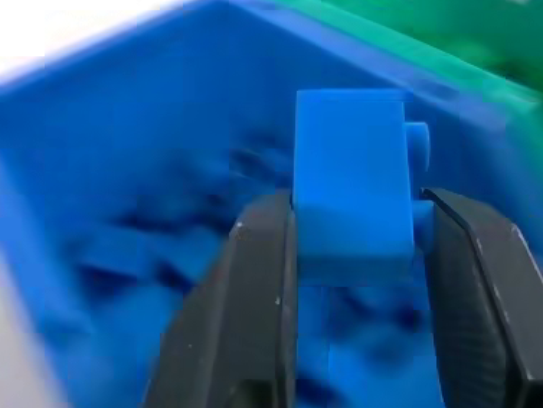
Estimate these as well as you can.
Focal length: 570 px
Q: Compare the depth of the small blue block @ x=350, y=173 and the point at x=151, y=278; which is closer to the camera?
A: The small blue block @ x=350, y=173.
Q: From the camera, how far is the point at x=471, y=228? A rough figure will do.
A: 7 centimetres.
Q: depth of the point at x=235, y=296
A rough figure will do.
A: 7 centimetres.
Q: At what distance from the camera does the point at x=231, y=302 appear? A rough figure will do.
A: 7 centimetres.
Q: At what distance from the camera does the point at x=392, y=237 appear? A rough figure will do.
A: 9 centimetres.
Q: Does the point at x=357, y=56 sit beyond the 11 centimetres mark from the camera? Return a boolean.
A: True
